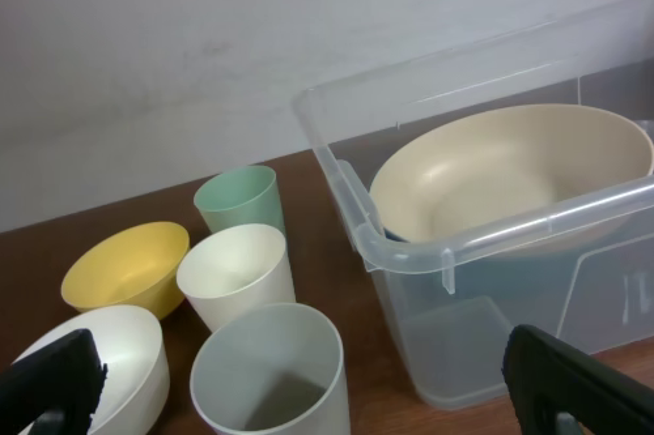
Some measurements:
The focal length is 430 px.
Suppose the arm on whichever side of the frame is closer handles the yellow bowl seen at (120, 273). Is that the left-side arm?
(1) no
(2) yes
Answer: 2
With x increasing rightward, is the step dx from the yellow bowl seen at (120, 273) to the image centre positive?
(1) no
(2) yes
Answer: 2
